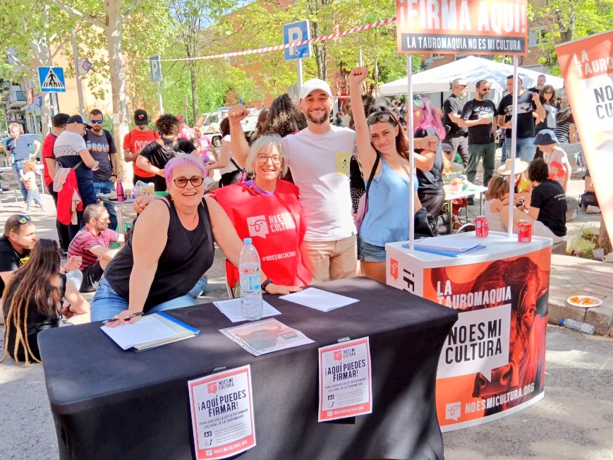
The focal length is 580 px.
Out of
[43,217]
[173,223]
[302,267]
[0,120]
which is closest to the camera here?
[173,223]

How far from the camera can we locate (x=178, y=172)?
3.07 metres

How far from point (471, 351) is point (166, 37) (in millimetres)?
27478

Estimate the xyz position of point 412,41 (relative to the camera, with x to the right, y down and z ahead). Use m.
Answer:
(0.55, -0.98, 3.08)

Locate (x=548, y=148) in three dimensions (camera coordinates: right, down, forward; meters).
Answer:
(3.53, -1.19, 8.64)

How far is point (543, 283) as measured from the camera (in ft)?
11.2

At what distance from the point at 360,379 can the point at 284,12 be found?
21.7 metres

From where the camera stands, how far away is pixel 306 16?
21.2m

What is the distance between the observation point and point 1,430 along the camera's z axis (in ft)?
11.4

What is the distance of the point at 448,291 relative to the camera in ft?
10.1

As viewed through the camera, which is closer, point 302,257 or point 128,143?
point 302,257

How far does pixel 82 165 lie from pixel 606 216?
6294mm

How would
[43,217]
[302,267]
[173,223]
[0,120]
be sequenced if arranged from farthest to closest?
[0,120], [43,217], [302,267], [173,223]

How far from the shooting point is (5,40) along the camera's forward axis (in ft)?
69.4

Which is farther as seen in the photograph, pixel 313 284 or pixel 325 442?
pixel 313 284

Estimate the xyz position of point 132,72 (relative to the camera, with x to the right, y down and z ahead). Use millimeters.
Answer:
(-9793, -8890, 32578)

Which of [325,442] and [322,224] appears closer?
[325,442]

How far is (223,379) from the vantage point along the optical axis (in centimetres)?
219

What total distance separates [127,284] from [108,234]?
339 centimetres

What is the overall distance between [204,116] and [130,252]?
15.2 metres

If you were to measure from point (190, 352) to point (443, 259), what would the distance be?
1.45 m

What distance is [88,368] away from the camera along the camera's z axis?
2164 millimetres

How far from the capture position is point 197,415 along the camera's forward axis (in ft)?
7.09
